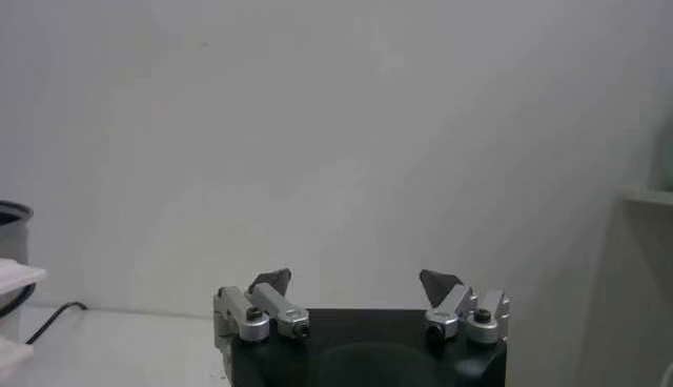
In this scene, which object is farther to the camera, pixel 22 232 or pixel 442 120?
pixel 442 120

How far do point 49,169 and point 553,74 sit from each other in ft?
2.76

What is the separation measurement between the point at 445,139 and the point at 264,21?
34.3cm

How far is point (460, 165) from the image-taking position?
55.0 cm

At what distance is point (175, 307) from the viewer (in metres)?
0.60

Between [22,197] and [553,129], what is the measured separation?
0.89 meters

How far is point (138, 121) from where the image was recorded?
1.885ft

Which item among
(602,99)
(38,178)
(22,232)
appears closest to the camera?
(22,232)

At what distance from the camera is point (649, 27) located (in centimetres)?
51.8

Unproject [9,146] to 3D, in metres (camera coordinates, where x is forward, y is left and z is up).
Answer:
(0.583, 0.563, 0.082)

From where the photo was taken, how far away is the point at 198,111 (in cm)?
56.7

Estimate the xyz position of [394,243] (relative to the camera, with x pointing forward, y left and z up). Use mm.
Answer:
(570, -90, -80)

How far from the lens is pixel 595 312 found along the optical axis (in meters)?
0.57

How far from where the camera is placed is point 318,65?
1.776ft

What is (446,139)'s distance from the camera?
1.789ft

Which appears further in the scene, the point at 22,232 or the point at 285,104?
the point at 285,104

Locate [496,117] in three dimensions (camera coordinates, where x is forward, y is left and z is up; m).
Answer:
(0.538, -0.246, 0.122)

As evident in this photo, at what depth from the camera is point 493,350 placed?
142mm

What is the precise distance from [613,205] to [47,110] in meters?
0.95

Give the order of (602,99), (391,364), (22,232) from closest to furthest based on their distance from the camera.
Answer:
(391,364) < (22,232) < (602,99)

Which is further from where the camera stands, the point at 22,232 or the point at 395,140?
the point at 395,140

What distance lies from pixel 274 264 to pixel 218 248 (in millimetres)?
100

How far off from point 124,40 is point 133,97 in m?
0.09
